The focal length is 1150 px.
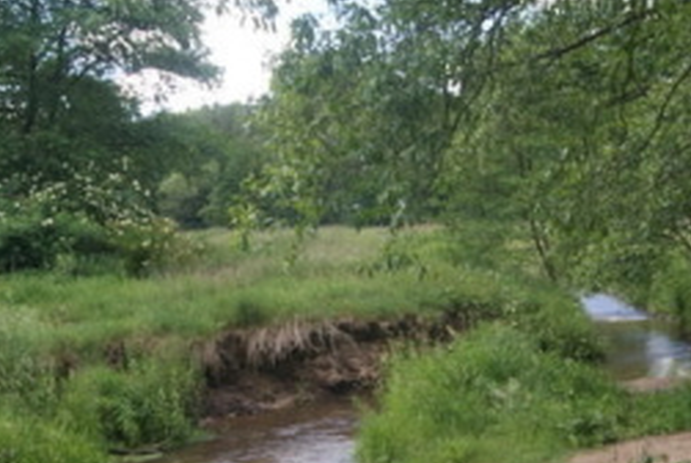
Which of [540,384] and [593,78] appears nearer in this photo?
[593,78]

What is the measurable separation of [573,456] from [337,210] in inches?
219

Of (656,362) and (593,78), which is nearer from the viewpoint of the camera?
(593,78)

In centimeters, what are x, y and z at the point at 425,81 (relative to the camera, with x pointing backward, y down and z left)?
(-693, -88, -48)

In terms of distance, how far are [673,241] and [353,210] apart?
23.9ft

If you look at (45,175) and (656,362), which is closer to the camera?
(656,362)

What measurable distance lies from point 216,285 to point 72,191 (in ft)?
21.6

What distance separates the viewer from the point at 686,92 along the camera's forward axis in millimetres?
8140

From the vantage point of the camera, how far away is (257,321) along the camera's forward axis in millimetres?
18758

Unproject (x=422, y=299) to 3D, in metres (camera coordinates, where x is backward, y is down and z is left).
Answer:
(-20.62, 1.21, -1.39)

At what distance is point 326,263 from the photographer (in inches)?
885

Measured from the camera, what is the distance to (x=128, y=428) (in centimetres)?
1474

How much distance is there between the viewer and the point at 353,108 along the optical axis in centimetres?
714

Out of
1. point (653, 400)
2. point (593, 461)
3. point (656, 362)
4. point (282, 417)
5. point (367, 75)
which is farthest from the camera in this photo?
point (656, 362)

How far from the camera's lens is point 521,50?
7.78 meters

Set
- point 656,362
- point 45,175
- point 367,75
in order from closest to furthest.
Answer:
point 367,75
point 656,362
point 45,175

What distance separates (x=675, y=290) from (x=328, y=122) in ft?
64.3

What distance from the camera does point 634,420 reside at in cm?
1277

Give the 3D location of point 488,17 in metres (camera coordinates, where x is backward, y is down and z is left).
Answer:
(-7.38, -1.34, -0.91)

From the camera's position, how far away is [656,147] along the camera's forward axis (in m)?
8.80

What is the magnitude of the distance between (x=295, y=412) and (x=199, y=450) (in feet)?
9.06

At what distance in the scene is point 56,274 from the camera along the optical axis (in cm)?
2216

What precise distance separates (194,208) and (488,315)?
2370 cm
